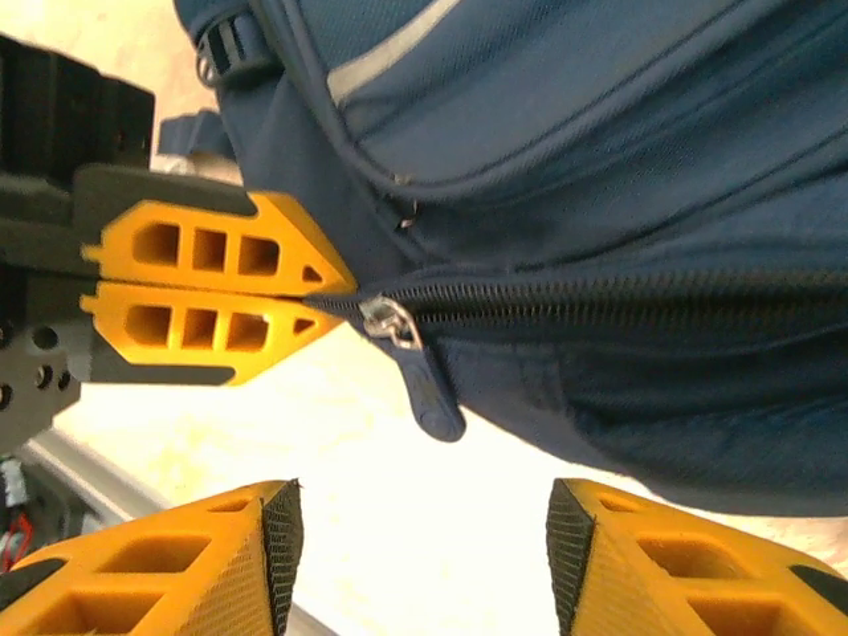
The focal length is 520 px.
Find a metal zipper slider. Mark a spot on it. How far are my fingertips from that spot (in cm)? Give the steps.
Where the fingertips would meet: at (424, 503), depth ≈ 9.4 cm
Metal zipper slider: at (384, 317), depth ≈ 13.1 cm
Forward = object depth - fingertip depth = 13.1 - 9.4 = 3.7 cm
Right of the fingertips ≈ -1.0 cm
Down from the fingertips ≈ -3.3 cm
Straight-line distance = √(forward² + right² + down²) = √(3.7² + (-1.0)² + (-3.3)²) = 5.1 cm
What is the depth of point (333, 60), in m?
0.151
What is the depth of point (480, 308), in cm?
11.6
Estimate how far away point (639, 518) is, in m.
0.074
